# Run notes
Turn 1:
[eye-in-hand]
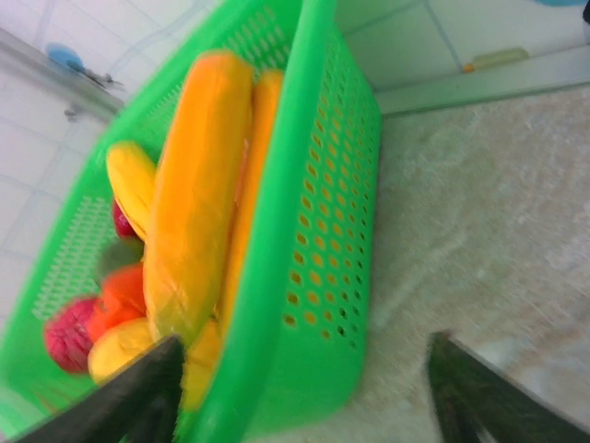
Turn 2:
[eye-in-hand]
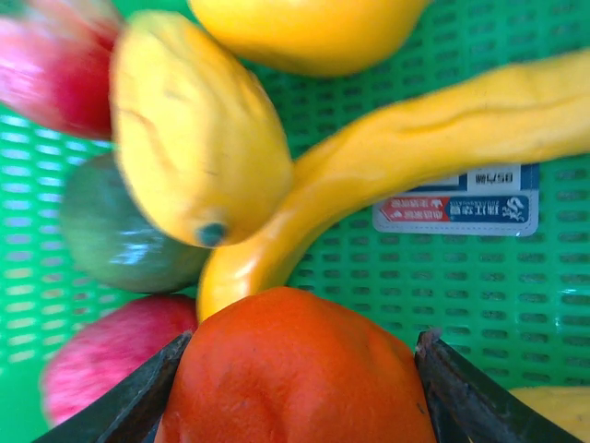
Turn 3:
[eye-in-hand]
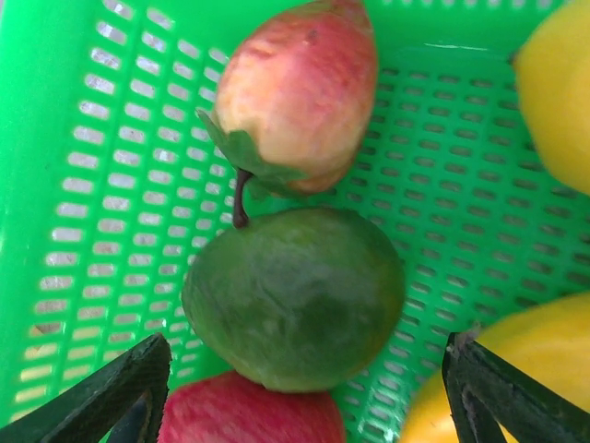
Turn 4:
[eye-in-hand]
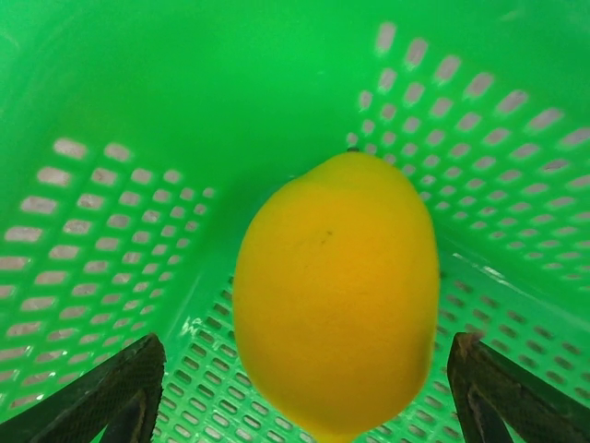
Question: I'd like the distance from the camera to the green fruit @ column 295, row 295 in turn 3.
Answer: The distance from the camera to the green fruit @ column 295, row 295 in turn 3 is 10.2 cm.

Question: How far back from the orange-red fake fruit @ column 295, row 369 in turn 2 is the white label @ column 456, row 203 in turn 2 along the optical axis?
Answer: Along the optical axis, the white label @ column 456, row 203 in turn 2 is offset behind the orange-red fake fruit @ column 295, row 369 in turn 2 by 6.2 cm.

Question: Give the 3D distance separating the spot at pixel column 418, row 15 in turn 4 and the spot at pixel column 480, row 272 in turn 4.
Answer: In the real scene, the spot at pixel column 418, row 15 in turn 4 and the spot at pixel column 480, row 272 in turn 4 are separated by 10.8 cm, point to point.

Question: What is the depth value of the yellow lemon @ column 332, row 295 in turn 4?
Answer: The estimated depth of the yellow lemon @ column 332, row 295 in turn 4 from the camera is 9.4 cm.

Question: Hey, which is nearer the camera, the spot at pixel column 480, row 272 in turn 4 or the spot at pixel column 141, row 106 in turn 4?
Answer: The nearer to the camera, of the spot at pixel column 480, row 272 in turn 4 and the spot at pixel column 141, row 106 in turn 4, is the spot at pixel column 141, row 106 in turn 4.

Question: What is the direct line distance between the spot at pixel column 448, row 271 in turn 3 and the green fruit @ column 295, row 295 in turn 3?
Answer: The 3D distance between the spot at pixel column 448, row 271 in turn 3 and the green fruit @ column 295, row 295 in turn 3 comes to 6.5 cm.

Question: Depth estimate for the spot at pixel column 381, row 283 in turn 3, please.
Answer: Measured from the camera, the spot at pixel column 381, row 283 in turn 3 is 10.7 cm away.

